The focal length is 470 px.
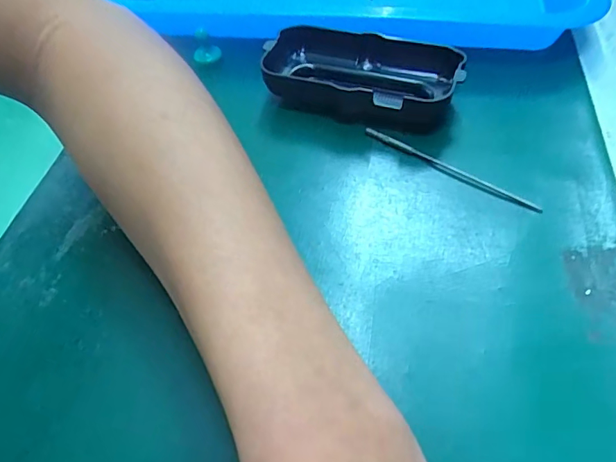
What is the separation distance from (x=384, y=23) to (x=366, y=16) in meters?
0.014

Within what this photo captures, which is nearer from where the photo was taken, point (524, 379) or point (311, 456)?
point (311, 456)

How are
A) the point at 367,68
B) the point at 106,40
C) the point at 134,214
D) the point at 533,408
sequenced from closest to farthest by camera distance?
the point at 533,408
the point at 134,214
the point at 106,40
the point at 367,68

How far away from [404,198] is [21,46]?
18.7cm

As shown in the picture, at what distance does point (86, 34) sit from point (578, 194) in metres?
0.239

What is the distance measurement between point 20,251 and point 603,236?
267mm

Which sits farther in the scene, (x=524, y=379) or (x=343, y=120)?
(x=343, y=120)

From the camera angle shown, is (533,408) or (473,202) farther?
(473,202)

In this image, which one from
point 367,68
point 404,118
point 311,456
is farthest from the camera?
point 367,68

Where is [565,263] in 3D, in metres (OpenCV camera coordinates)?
(0.110, 0.014, 0.202)

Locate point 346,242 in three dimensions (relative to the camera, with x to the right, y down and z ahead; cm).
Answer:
(1.8, 0.5, 21.9)

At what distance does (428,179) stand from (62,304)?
18.3 cm

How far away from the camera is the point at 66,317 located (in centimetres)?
20.6

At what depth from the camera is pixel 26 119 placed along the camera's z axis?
1.580m

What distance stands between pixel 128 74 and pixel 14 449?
0.155 metres

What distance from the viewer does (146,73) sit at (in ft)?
0.684

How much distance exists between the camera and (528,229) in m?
0.216

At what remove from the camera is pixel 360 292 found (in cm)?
20.4

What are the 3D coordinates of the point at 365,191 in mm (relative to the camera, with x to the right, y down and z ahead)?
(29, -20, 240)

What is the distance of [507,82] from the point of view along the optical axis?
0.922ft

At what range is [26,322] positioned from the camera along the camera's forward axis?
20.7cm

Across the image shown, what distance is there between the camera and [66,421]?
17.9 cm

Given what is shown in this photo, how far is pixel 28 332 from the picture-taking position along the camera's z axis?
0.668ft
